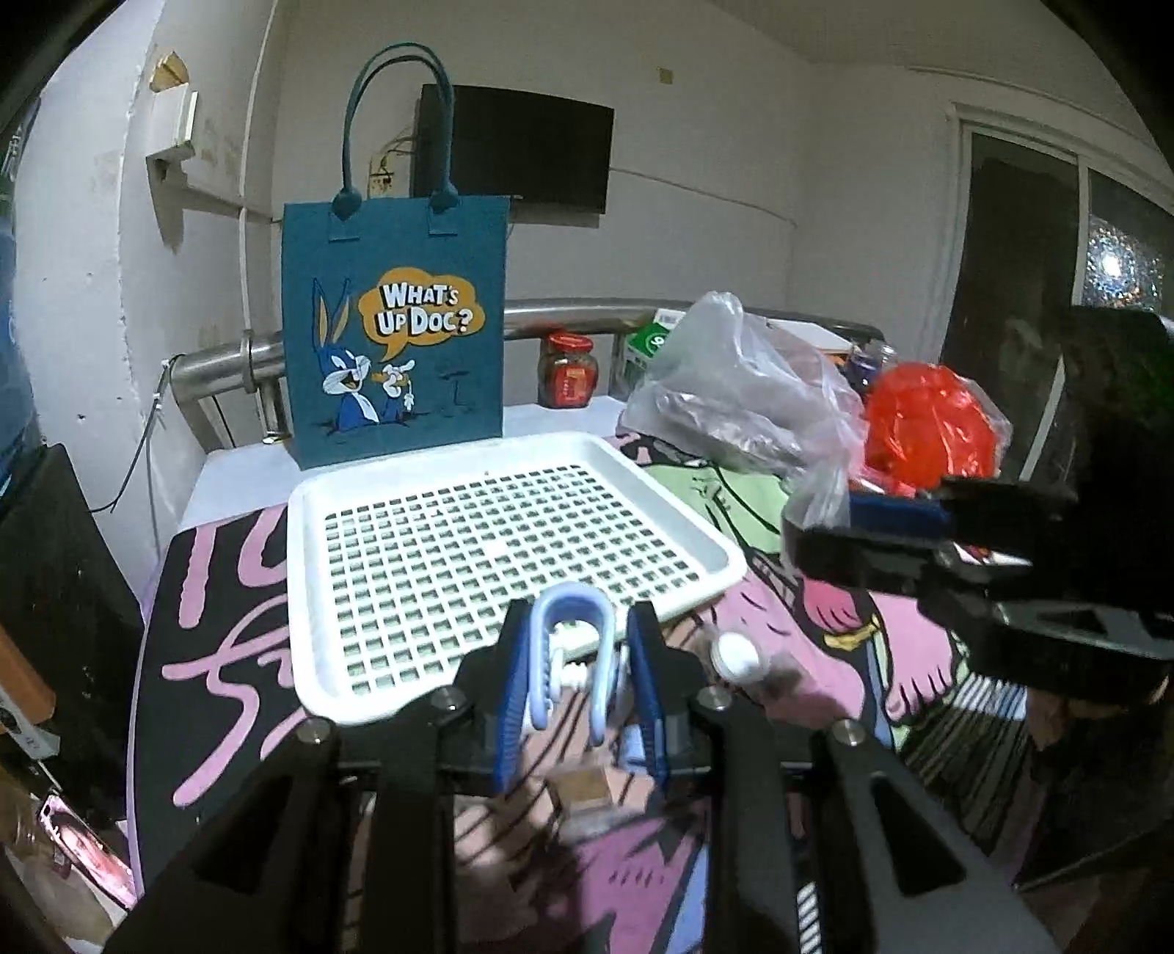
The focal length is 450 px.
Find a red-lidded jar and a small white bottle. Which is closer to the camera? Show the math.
Red-lidded jar: pixel (566, 370), depth ≈ 62.0 cm
Small white bottle: pixel (737, 657), depth ≈ 26.3 cm
Comparison: 26.3 < 62.0
Closer: small white bottle
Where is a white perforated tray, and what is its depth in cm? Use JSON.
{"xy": [513, 455], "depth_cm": 46.0}
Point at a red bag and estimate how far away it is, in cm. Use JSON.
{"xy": [928, 425], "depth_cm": 38.5}
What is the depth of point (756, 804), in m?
0.054
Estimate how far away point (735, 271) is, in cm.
213.0
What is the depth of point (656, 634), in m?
0.105
